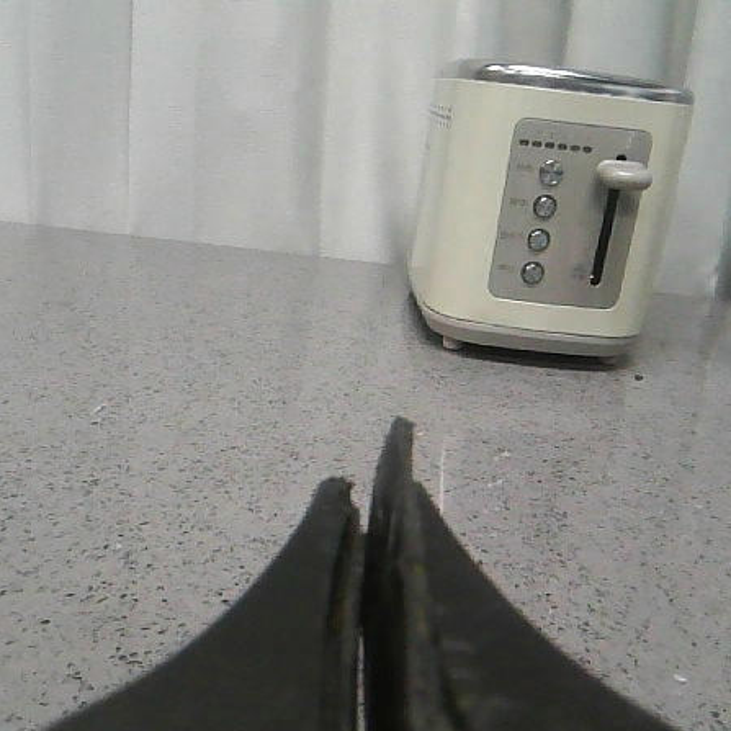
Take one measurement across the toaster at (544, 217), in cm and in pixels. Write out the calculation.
True size ~ 16.6 cm
Endpoints: (527, 348), (565, 71)
Apparent size = sqrt((565 - 527)**2 + (348 - 71)**2) = 280 px
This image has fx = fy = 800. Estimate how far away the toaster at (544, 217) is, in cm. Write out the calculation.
Depth = focal length * true size / apparent size = 800 * 16.6 / 280 = 47.4 cm
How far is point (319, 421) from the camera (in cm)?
40.4
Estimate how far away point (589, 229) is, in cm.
48.8
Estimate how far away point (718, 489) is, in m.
0.380
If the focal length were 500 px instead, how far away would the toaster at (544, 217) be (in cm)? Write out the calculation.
Depth = focal length * true size / apparent size = 500 * 16.6 / 280 = 29.6 cm
